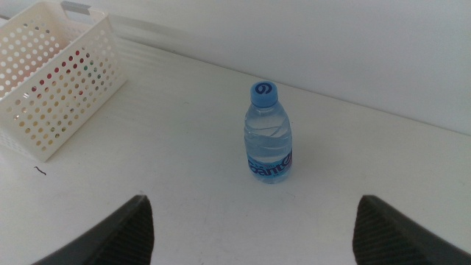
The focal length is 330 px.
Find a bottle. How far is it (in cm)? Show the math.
Pixel: (267, 129)
Endpoints: (244, 132), (291, 132)
Size in the image = 291 − 244 = 47 px
True size ≈ 5.8 cm
Distance = focal length × true size ÷ size in the image = 330 × 5.8 ÷ 47 = 40.7 cm
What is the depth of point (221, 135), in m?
0.556
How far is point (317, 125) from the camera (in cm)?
54.9
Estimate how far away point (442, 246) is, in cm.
8.2
